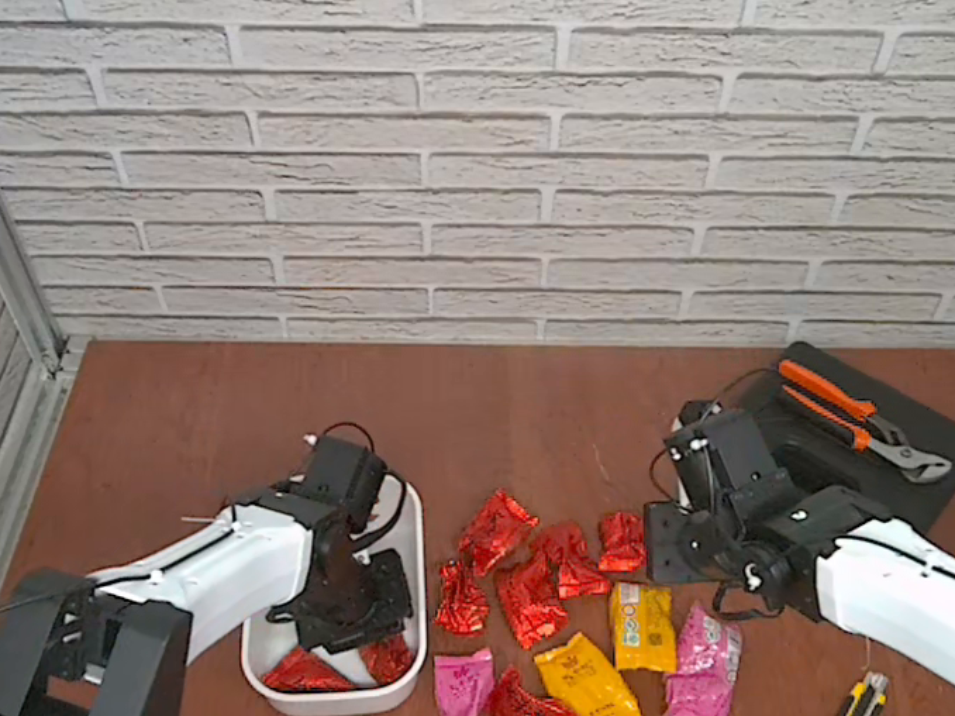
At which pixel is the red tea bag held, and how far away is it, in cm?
(459, 609), 98.1 cm
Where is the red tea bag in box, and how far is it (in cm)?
(497, 527), 103.6 cm
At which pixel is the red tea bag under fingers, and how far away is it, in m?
(564, 547), 1.021 m
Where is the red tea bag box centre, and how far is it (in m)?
(528, 592), 0.987 m
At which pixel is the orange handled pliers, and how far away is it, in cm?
(881, 436), 105.8 cm
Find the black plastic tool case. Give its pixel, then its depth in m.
(930, 431), 1.080 m
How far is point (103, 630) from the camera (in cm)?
54.0
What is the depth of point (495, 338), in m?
1.25
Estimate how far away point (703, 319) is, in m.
1.25
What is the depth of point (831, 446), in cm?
106.1
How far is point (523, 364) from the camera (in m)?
1.24
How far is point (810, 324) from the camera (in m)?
1.25
